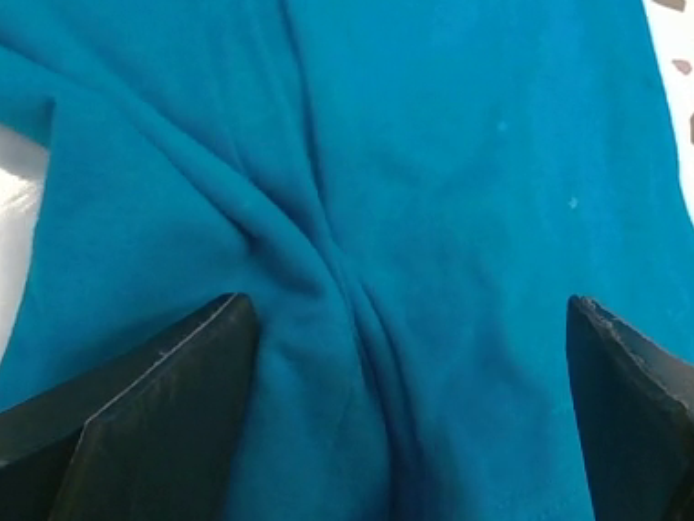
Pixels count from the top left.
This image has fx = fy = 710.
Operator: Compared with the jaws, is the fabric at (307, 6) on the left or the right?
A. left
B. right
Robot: A
